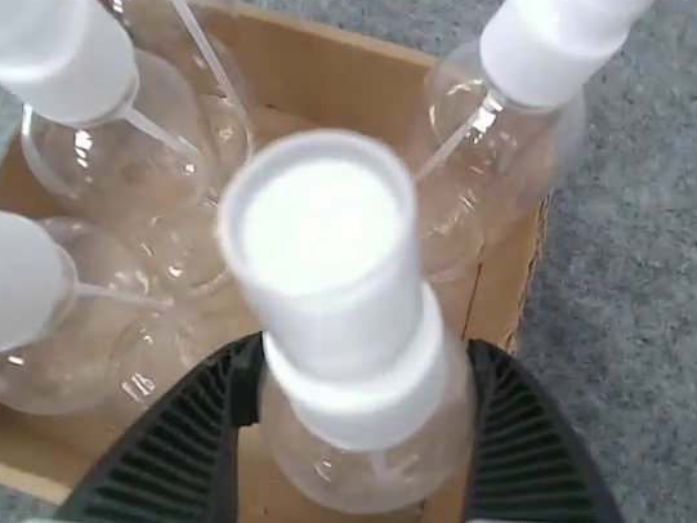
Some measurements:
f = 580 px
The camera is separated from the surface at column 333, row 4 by 32.8 cm.
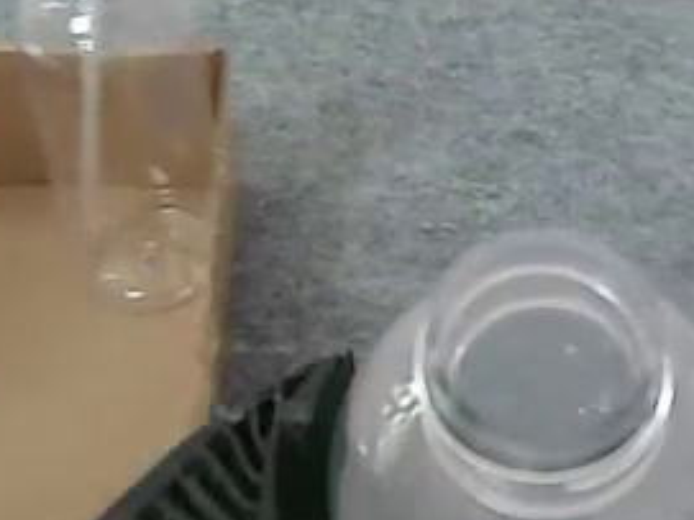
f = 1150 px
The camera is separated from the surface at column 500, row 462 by 11.3 cm.
